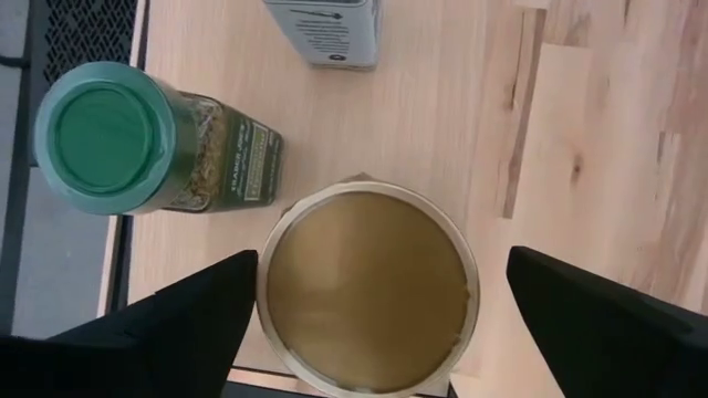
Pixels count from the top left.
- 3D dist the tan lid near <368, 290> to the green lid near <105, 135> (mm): 87
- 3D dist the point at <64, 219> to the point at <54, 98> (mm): 1373
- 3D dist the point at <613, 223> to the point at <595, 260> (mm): 37
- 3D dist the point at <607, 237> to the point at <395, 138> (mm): 257
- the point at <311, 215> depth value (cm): 10.0
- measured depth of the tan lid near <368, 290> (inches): 3.9
